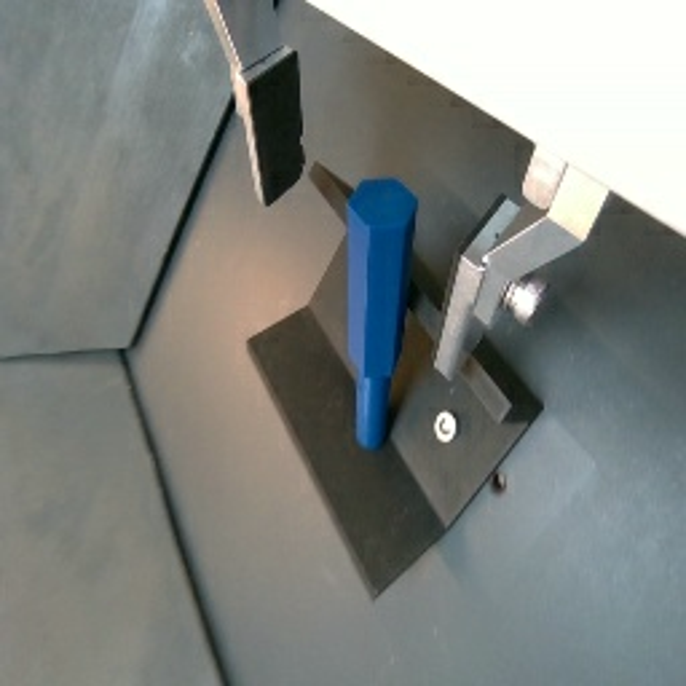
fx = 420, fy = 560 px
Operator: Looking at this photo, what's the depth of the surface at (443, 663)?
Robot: Maybe 18.8 cm.
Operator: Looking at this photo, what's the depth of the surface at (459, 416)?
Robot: Maybe 18.6 cm.
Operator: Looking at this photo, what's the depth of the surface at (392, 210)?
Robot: Maybe 13.0 cm.
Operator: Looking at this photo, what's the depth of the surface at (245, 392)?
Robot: Maybe 28.6 cm.
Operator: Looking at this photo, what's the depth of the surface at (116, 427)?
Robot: Maybe 35.6 cm.
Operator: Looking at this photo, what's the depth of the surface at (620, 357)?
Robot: Maybe 15.6 cm.
